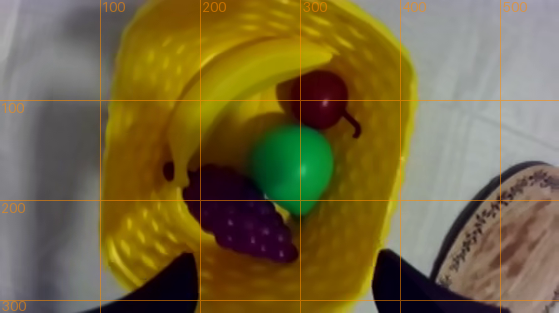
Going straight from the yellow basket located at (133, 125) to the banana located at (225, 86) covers 0.08 m.
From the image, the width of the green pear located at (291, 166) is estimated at 0.07 m.
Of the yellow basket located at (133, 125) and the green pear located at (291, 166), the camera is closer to the yellow basket.
